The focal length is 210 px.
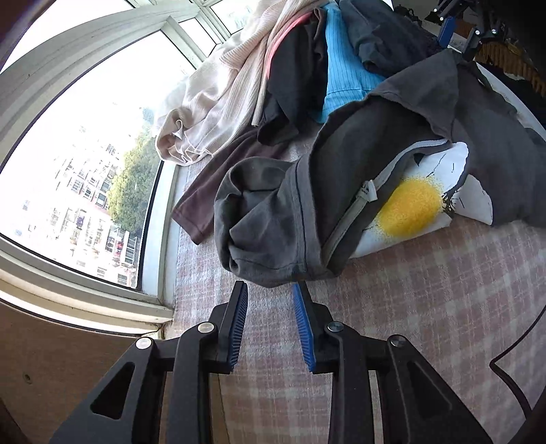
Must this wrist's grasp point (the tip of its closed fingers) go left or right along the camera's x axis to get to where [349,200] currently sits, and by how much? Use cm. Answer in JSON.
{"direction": "right", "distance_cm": 5.1}

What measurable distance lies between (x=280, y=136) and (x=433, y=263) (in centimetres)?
21.3

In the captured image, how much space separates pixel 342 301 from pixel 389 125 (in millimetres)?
136

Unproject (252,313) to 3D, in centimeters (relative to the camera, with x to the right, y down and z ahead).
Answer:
(-1.7, 7.4, 18.3)

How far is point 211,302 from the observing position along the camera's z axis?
0.678ft

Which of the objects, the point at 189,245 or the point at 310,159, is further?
the point at 189,245

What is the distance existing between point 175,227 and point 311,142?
0.694 feet

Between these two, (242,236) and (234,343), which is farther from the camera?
(242,236)

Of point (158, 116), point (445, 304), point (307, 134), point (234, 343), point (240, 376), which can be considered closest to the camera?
point (234, 343)

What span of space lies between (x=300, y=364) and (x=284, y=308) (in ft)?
0.167

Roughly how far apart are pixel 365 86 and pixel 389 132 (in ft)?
0.307

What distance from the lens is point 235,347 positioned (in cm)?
7.4

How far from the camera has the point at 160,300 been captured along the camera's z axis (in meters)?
0.236

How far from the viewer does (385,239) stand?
0.450 ft

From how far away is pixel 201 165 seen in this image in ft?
1.000

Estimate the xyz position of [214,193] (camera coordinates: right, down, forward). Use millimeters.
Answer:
(-72, -48, 256)

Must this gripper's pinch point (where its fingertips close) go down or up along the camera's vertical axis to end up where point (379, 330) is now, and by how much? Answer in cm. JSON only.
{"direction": "down", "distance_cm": 4.0}

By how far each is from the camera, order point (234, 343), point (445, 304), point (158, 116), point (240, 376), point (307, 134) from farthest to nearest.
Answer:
point (158, 116) → point (307, 134) → point (240, 376) → point (445, 304) → point (234, 343)

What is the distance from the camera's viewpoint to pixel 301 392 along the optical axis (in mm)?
138

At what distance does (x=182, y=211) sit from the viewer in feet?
0.896

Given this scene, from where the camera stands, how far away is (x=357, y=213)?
0.438 feet

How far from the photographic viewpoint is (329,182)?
5.15 inches

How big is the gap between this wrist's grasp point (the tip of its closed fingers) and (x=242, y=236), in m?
0.047

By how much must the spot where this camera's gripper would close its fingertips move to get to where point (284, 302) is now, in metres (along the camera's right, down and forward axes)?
(0.011, 0.026, 0.044)

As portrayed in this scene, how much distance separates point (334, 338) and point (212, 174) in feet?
0.809

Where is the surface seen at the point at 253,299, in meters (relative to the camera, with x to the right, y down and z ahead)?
(-0.016, 0.062, 0.187)
